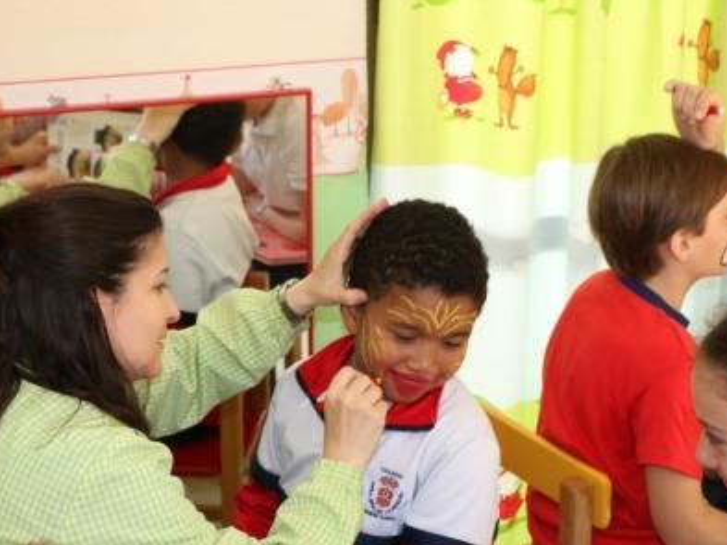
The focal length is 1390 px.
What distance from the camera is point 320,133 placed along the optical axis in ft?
7.14

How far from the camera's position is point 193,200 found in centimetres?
202

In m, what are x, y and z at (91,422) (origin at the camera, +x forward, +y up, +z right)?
(1.37, -0.15, -0.27)

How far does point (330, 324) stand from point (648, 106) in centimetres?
71

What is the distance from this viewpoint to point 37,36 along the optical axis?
6.29ft

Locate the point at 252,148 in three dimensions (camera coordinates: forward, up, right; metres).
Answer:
(2.08, 0.18, -0.17)

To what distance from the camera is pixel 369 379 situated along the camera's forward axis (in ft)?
5.00

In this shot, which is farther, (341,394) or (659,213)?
(659,213)

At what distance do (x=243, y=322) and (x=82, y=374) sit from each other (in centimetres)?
39

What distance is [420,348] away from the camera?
1.64 metres

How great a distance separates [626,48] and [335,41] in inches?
22.0

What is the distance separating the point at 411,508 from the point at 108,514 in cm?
43

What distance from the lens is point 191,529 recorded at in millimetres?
1339

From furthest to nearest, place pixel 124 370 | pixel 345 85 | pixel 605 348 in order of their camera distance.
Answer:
pixel 345 85 > pixel 605 348 > pixel 124 370

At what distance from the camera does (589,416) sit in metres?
1.80

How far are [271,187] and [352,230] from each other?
1.40ft

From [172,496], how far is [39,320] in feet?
0.75

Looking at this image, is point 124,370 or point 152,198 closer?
point 124,370

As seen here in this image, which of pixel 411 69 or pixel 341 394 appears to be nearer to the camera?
pixel 341 394

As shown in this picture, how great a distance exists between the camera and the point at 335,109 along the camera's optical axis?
85.8 inches

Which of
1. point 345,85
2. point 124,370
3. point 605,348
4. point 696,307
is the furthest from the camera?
point 696,307

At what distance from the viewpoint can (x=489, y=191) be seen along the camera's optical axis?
2319mm

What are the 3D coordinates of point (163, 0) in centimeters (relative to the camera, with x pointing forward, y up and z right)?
(200, 39, -29)
